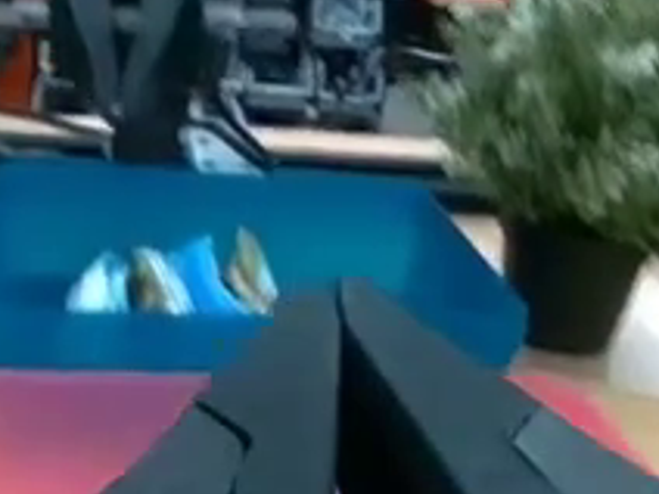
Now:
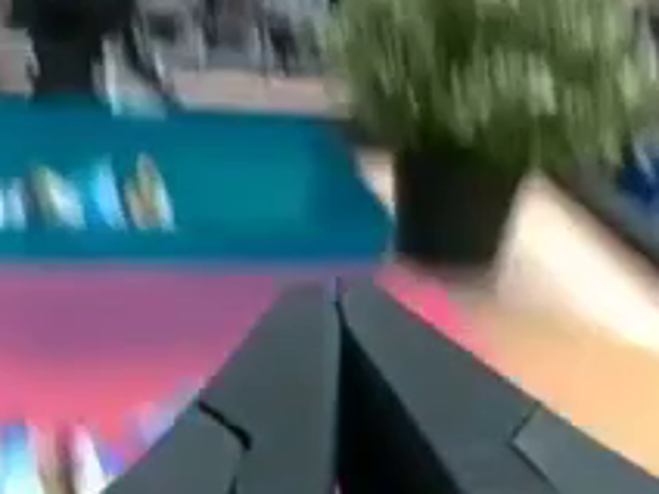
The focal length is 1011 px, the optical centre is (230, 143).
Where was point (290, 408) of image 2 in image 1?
on the gripper
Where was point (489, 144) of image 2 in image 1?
[618, 223]
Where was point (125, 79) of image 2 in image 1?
[214, 137]
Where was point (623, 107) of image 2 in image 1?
out of view
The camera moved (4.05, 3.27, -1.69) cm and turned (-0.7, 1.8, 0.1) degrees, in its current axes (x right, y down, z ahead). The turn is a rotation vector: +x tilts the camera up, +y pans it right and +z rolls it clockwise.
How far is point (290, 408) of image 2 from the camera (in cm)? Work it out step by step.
Match in image 1: it moves with the camera, so can't triangulate
Depth ≈ 7.4 cm
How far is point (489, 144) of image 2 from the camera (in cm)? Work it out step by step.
Match in image 1: (618, 223)
Lens distortion: small
Without the rotation = (618, 223) rotated by (0.7, -1.8, -0.1) degrees = (582, 209)
Disparity in x = 582 − 489 = 93 px
Pixels from centre = 582 − 230 = 352 px
Depth = (focal length × move right − pixels from centre × move ahead) / disparity = (1011 × 4.05 − 352 × (-1.69)) / 93 = (4094.55 − (-594.88)) / 93 = 4689.43 / 93 = 50.4 cm
